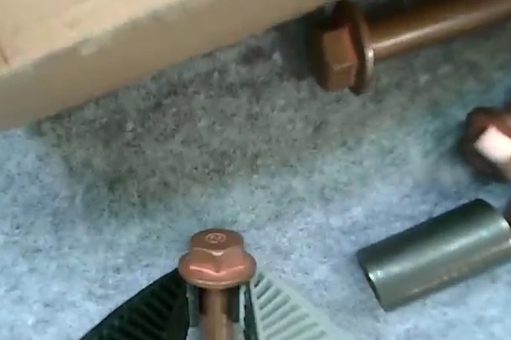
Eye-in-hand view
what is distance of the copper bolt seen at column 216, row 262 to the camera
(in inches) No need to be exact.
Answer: about 4 in
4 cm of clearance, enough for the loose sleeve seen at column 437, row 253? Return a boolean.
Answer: true
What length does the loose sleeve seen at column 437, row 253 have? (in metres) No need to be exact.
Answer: about 0.03 m
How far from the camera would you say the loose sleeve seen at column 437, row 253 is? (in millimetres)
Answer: about 100 mm
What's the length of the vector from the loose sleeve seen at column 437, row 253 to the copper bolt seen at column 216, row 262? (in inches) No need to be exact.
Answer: about 2 in
